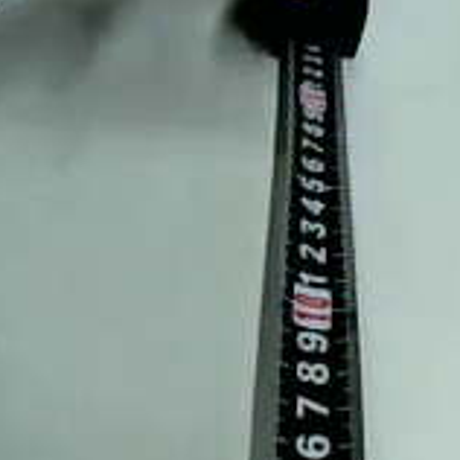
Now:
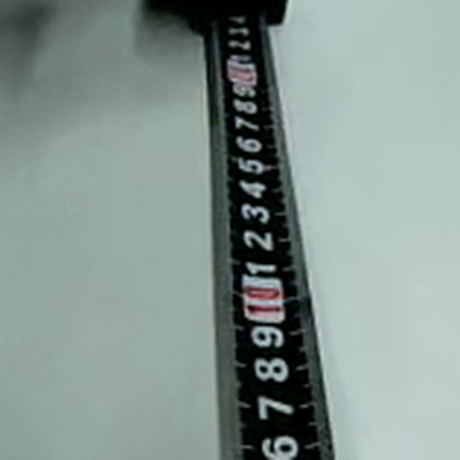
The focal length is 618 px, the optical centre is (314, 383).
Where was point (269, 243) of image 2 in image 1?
[323, 256]
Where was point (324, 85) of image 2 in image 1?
[391, 120]
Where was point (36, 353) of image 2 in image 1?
[77, 326]
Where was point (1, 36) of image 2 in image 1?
[82, 25]
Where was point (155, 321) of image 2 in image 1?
[201, 314]
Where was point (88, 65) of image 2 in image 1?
[165, 66]
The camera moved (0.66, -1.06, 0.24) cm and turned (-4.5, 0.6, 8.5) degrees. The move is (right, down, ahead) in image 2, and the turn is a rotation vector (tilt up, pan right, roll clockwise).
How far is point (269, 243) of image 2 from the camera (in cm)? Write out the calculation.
Match in image 1: (323, 256)
Lens distortion: small
Corrected for the turn = (323, 256) rotated by (4.5, -0.6, -8.5) degrees = (294, 205)
Parallax in y = 205 - 243 = -38 px
Pixels from centre = 205 - 383 = -178 px
Depth = (focal length * move down - pixels from centre * move ahead) / parallax = (618 * (-1.06) - (-178) * 0.24) / (-38) = (-655.08 - (-42.72)) / (-38) = -612.36 / (-38) = 16.1 cm
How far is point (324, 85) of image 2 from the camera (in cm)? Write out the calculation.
Match in image 1: (391, 120)
Lens distortion: too large to triangulate
Estimated depth: about 20.1 cm
